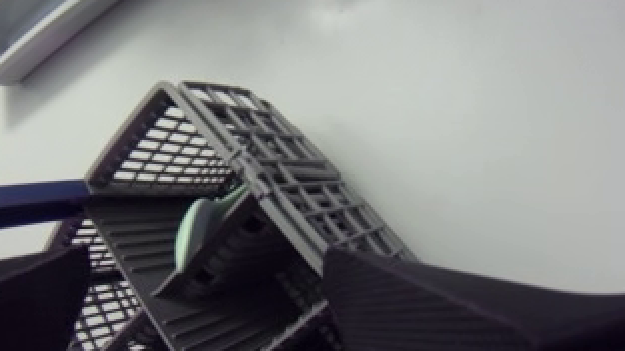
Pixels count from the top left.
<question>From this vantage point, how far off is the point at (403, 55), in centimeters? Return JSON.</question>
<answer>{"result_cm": 25.5}</answer>
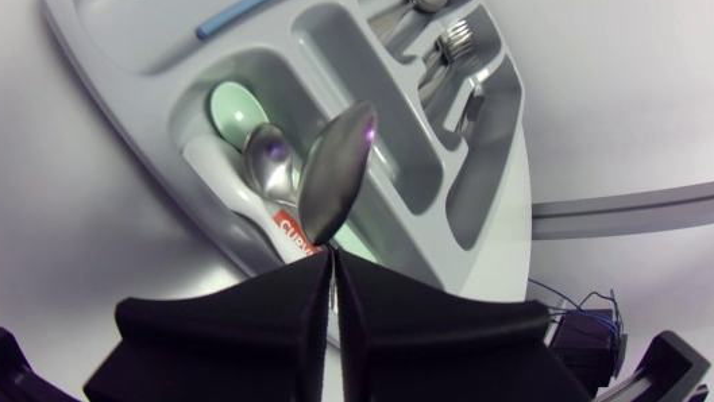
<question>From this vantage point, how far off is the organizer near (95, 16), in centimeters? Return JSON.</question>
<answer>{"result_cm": 8.2}</answer>
